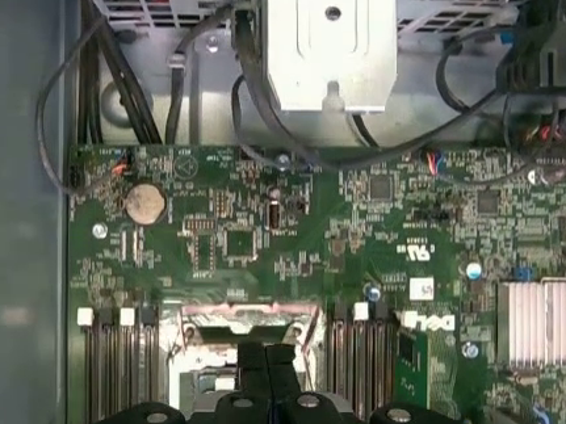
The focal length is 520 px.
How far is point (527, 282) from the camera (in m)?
0.273
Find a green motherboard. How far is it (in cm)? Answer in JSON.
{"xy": [466, 302], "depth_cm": 27.4}
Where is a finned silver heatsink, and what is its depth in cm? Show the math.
Pixel: (543, 315)
Edges: (544, 282), (544, 365)
Apparent size = 365 - 282 = 83 px
Real size ≈ 4.3 cm
Distance = focal length · real size / apparent size = 520 · 4.3 / 83 = 26.9 cm
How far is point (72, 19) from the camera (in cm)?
26.8
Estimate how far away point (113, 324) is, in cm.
25.7
